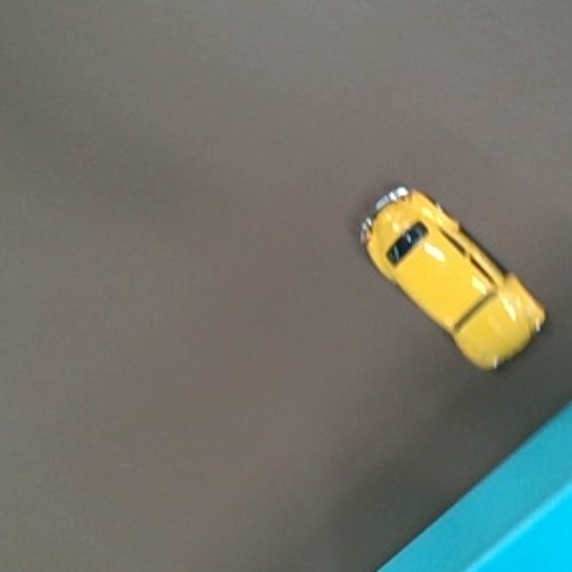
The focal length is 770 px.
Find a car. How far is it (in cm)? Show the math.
Location: (451, 278)
Edges: (376, 203), (523, 349)
Size in the image = sqrt((523 - 376)**2 + (349 - 203)**2) = 207 px
Actual size ~ 11.1 cm
Distance = focal length * actual size / size in the image = 770 * 11.1 / 207 = 41.3 cm
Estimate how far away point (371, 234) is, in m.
0.416
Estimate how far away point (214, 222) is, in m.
0.432
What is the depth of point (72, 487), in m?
0.493
